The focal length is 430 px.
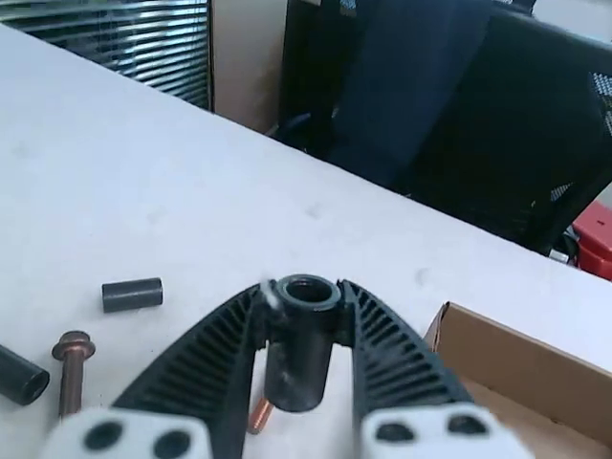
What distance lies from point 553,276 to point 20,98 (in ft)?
1.925

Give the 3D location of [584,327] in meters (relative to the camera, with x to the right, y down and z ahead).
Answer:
(0.247, 0.090, 0.397)

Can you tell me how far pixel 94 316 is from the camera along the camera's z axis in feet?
0.882

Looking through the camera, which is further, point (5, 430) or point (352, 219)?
point (352, 219)

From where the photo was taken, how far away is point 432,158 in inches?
27.39

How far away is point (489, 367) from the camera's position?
0.288 meters

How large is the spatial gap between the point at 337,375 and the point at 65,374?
0.511ft

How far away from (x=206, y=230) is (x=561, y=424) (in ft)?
0.973

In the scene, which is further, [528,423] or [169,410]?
[528,423]

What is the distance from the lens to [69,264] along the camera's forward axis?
296 mm

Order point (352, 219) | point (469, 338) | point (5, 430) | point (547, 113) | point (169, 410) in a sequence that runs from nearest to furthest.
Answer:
point (169, 410), point (5, 430), point (469, 338), point (352, 219), point (547, 113)

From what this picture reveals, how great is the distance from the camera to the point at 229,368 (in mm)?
96

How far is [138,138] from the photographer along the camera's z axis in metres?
0.448

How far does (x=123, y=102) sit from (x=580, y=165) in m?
0.654

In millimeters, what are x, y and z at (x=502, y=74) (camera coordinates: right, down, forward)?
(255, -212, 589)

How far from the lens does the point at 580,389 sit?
0.272 m

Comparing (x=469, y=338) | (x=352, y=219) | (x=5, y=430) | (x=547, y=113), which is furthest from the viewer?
(x=547, y=113)

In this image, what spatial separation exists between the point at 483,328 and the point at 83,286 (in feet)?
0.855

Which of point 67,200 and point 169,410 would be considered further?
point 67,200

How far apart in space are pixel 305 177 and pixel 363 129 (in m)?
0.204

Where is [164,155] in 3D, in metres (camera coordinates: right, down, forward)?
(-0.151, -0.075, 0.436)

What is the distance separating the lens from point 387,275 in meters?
0.377

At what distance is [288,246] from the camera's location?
1.225ft
